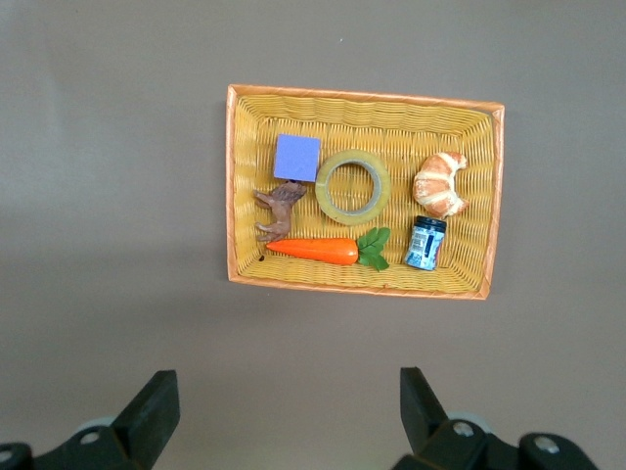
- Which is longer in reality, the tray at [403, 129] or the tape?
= tray
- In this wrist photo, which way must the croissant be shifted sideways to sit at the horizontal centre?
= left
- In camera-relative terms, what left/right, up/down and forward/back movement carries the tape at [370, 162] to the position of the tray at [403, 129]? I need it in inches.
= right: 2.2, up: 2.3, forward: 1.4
